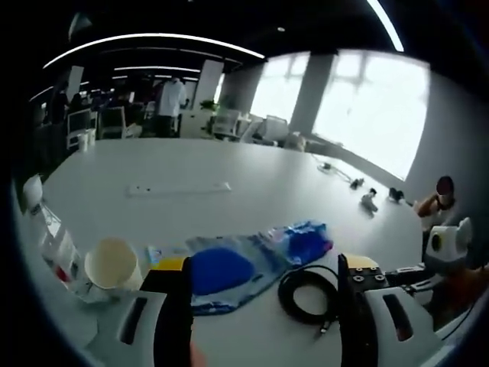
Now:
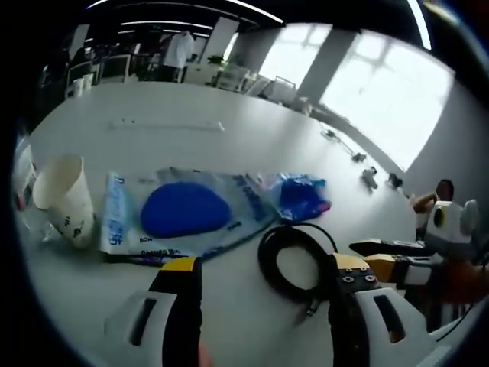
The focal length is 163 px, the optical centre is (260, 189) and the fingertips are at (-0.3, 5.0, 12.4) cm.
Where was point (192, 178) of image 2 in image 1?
[216, 244]
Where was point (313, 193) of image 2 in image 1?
[317, 236]
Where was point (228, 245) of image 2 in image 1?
[256, 293]
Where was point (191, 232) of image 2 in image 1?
[225, 287]
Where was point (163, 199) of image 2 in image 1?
[199, 264]
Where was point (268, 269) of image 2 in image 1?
[287, 304]
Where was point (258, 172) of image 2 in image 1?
[268, 228]
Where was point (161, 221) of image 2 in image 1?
[201, 282]
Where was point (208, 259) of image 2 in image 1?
[242, 306]
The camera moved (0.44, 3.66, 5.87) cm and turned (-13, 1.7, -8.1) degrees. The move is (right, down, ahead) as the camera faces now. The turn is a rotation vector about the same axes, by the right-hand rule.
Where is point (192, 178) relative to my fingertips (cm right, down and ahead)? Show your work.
Same point in image 1: (216, 244)
Lens distortion: too large to triangulate
Depth by eye ≈ 21.3 cm
Right of the camera ≈ -9.5 cm
Down from the camera ≈ -1.5 cm
Offset = (right, down, depth) − fingertips = (-9.5, -1.5, 21.3) − (-0.3, 5.0, 12.4) = (-9.2, -6.5, 8.9) cm
Is that point where the fingertips would close? no
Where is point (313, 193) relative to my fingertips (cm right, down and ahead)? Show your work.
Same point in image 1: (317, 236)
Lens distortion: too large to triangulate
Depth by eye ≈ 30.2 cm
Right of the camera ≈ 10.3 cm
Down from the camera ≈ 0.8 cm
Offset = (right, down, depth) − fingertips = (10.3, 0.8, 30.2) − (-0.3, 5.0, 12.4) = (10.6, -4.2, 17.8) cm
Is that point where the fingertips would close? no
